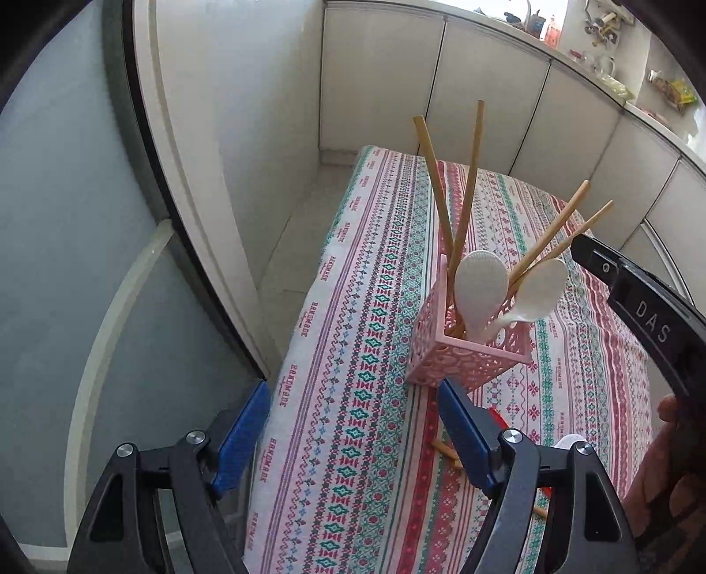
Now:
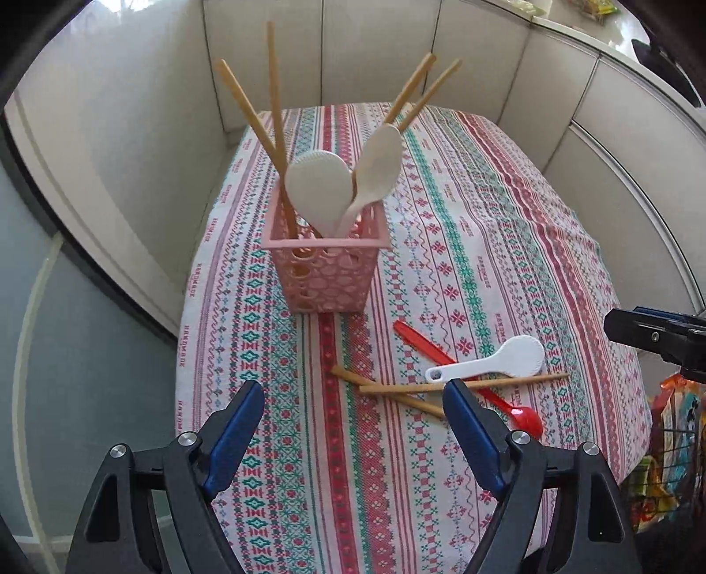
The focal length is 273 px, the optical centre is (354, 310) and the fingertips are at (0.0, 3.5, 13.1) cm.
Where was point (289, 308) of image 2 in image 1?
[405, 377]
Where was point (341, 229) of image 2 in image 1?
[487, 330]
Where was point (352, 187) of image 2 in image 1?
[506, 295]
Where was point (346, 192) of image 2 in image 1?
[500, 298]
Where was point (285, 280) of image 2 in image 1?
[428, 362]
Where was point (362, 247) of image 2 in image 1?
[509, 359]
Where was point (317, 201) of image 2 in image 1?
[477, 302]
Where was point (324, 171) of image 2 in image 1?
[490, 276]
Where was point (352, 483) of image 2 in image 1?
[422, 539]
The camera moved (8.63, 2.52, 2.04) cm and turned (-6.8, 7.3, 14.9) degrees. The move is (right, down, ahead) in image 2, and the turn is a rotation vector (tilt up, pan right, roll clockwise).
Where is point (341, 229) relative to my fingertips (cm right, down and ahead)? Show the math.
In image 1: (487, 330)
Lens distortion: too large to triangulate
Depth by eye ≈ 18.8 cm
Right of the camera ≈ -0.9 cm
Down from the camera ≈ -5.8 cm
Offset = (right, down, depth) - fingertips = (-0.9, -5.8, 18.8) - (0.0, 3.5, 13.1) = (-0.9, -9.3, 5.7) cm
Between the fingers? no
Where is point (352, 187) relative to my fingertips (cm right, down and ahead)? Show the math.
In image 1: (506, 295)
Lens distortion: too large to triangulate
Depth by eye ≈ 17.9 cm
Right of the camera ≈ -0.1 cm
Down from the camera ≈ -8.7 cm
Offset = (right, down, depth) - fingertips = (-0.1, -8.7, 17.9) - (0.0, 3.5, 13.1) = (-0.1, -12.2, 4.8) cm
Between the fingers? no
